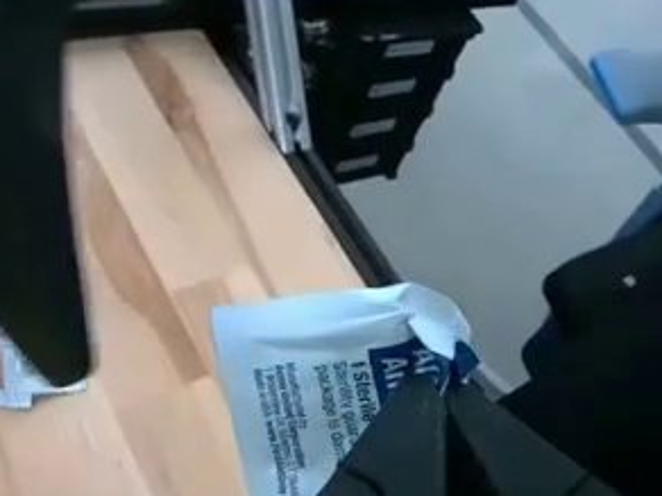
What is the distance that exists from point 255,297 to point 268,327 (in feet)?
0.811

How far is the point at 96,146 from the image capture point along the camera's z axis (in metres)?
0.388

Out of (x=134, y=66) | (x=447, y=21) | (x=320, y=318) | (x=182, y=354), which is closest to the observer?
(x=320, y=318)

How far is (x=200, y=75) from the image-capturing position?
44.4cm

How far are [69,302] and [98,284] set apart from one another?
22.2 cm

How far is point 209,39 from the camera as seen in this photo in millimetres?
466

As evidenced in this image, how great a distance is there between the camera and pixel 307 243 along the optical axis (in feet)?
1.283

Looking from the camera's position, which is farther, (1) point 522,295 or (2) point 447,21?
(1) point 522,295

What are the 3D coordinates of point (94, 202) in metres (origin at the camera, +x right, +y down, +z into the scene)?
(-0.114, -0.021, 0.366)

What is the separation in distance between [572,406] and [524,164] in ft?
4.036

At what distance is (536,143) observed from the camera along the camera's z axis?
1.921 m

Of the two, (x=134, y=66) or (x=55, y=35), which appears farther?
(x=134, y=66)

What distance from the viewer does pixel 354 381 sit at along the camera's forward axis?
110 mm

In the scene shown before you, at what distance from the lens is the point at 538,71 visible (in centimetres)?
215.5

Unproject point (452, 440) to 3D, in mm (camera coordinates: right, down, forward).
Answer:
(15, 23, 86)

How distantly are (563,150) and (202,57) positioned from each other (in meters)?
1.652

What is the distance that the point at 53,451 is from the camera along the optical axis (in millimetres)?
288

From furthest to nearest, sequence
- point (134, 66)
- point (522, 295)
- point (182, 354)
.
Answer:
point (522, 295) → point (134, 66) → point (182, 354)

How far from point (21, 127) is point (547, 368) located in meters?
0.704

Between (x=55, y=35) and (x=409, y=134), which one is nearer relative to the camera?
(x=55, y=35)

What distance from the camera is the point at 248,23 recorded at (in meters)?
0.447

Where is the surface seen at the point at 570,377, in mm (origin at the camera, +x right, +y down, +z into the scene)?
(243, 131, 724)

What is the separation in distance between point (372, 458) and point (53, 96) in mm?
85
